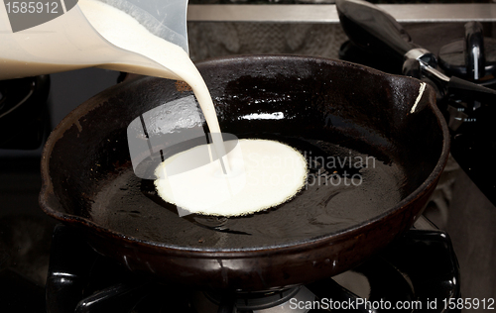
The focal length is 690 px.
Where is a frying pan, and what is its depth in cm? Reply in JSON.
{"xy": [287, 228], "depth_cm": 43.2}
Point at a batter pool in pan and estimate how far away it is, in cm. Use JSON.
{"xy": [236, 188], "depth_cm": 47.2}
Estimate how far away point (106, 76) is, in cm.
57.6
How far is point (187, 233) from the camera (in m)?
0.430
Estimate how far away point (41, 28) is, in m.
0.392
